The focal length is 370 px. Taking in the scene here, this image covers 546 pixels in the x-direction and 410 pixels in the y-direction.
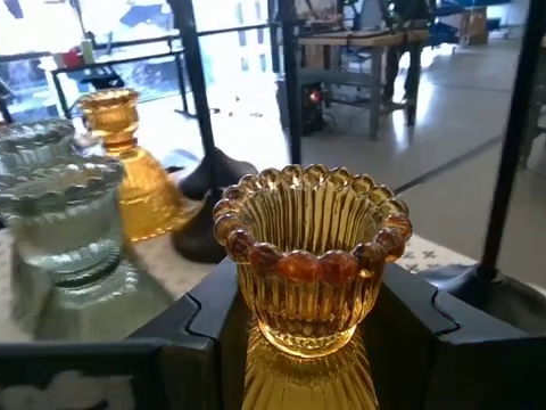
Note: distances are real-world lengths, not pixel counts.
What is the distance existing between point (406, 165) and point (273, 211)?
2.827 meters

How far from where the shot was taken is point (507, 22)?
484.4 centimetres

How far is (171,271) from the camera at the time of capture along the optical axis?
217 millimetres

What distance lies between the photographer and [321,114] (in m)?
3.603

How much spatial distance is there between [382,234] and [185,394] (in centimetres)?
4.8

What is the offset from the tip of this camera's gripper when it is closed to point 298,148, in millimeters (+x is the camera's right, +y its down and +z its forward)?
(1, -44, 59)

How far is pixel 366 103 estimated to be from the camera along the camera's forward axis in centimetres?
347.8

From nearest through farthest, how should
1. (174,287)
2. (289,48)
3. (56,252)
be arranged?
(56,252), (289,48), (174,287)

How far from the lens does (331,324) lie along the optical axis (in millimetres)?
77

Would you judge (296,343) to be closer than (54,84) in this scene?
Yes

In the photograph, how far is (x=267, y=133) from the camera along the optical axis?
12.122 ft

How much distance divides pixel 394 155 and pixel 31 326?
299.6 cm

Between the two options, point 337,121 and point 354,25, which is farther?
point 337,121

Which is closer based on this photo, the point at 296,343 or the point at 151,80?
the point at 296,343

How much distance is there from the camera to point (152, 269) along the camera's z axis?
0.220 metres

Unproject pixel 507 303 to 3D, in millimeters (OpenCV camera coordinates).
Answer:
(95, 40, 149)

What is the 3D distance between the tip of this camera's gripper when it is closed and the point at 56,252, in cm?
7.5

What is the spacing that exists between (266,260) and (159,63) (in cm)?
507.9

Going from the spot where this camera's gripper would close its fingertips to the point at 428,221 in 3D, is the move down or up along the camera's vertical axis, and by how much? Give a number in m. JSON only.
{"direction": "down", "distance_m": 0.074}

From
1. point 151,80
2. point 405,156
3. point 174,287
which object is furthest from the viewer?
point 151,80

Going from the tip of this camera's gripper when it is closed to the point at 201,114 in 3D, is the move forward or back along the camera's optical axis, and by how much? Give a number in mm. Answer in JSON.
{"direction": "forward", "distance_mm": 128}

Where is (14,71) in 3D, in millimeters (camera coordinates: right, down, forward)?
(-2590, -1337, 3647)

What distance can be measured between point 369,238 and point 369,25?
3824 millimetres

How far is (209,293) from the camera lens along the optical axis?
0.245 feet

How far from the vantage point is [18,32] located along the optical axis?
3.688 meters

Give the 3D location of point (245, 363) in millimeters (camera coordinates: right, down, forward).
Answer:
(-7, 40, 94)

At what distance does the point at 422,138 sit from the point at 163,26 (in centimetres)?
334.3
